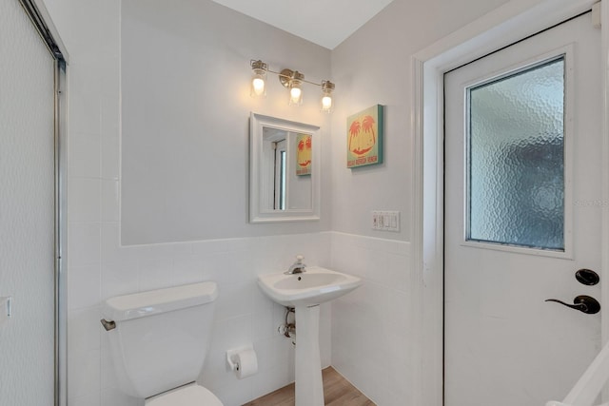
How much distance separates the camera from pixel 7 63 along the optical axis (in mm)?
740

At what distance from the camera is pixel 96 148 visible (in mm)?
1250

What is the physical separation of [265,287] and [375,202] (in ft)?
2.76

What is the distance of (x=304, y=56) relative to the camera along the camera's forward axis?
1894mm

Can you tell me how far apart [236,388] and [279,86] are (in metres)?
1.92

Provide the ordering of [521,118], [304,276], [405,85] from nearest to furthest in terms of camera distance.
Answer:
[521,118] → [405,85] → [304,276]

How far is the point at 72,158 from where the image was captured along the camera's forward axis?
120 centimetres

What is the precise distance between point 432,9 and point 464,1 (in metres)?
0.17

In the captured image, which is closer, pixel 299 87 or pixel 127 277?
pixel 127 277

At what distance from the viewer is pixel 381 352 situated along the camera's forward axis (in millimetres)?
1596

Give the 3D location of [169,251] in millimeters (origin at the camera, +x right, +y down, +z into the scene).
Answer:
(-719, 259, 1416)

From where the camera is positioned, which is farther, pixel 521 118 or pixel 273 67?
pixel 273 67

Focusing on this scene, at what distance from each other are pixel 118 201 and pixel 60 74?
590 millimetres

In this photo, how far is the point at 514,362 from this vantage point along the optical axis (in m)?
1.17

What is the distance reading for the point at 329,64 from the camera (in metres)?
2.03

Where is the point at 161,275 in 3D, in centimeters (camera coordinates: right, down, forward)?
(-75, 38, 139)

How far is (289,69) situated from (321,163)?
67 centimetres

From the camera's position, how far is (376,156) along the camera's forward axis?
1.60 metres

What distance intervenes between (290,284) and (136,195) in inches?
39.6

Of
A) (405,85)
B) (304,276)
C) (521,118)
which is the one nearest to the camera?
(521,118)

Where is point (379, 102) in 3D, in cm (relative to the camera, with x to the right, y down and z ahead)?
(46, -62, 163)

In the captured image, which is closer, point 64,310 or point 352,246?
point 64,310

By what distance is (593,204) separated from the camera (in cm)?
97
